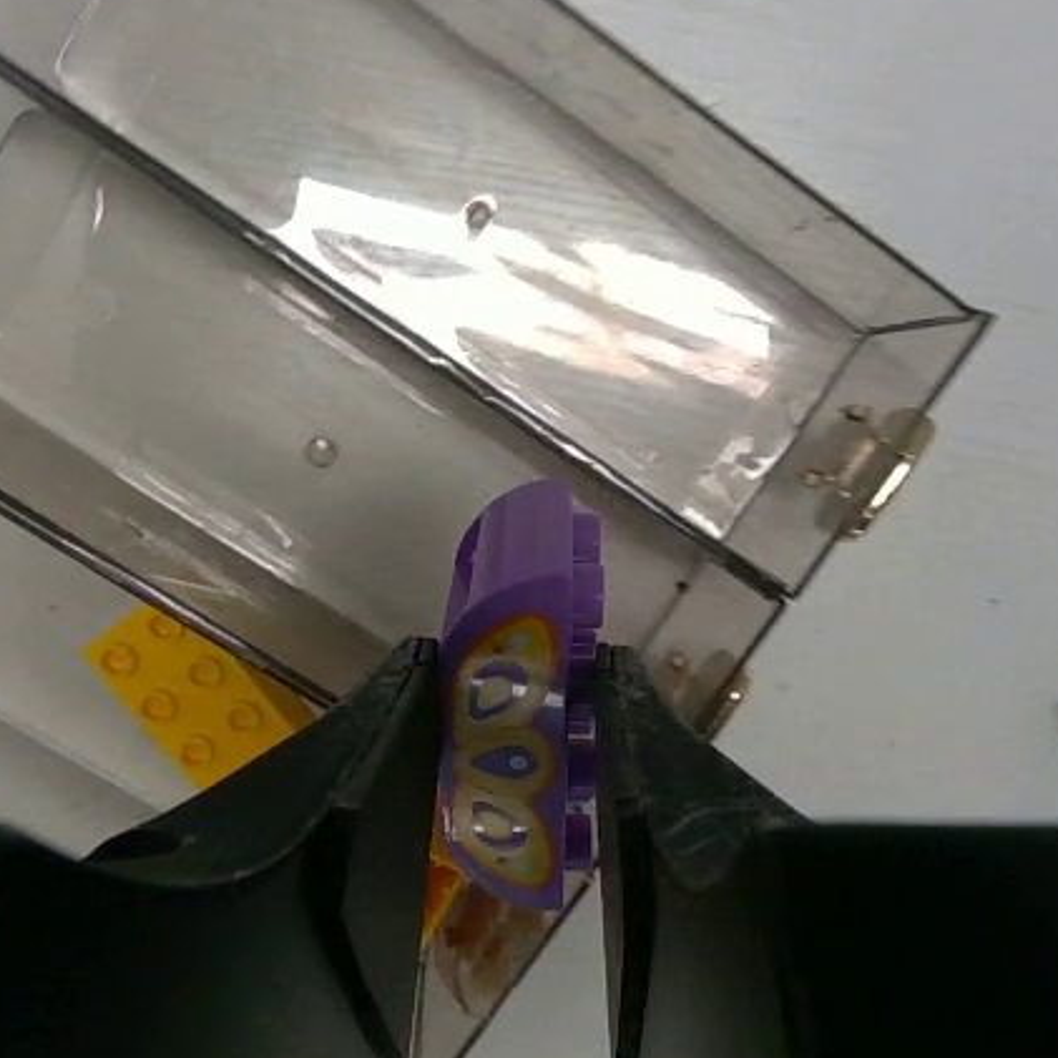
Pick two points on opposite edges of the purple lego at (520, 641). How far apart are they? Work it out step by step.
True span ≈ 6.3 cm
Edges: (509, 899), (528, 485)
Apparent span = √((528 - 509)² + (899 - 485)²) = 414 px
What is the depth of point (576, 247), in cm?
27.5
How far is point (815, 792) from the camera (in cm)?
30.9
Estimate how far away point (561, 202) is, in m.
0.27
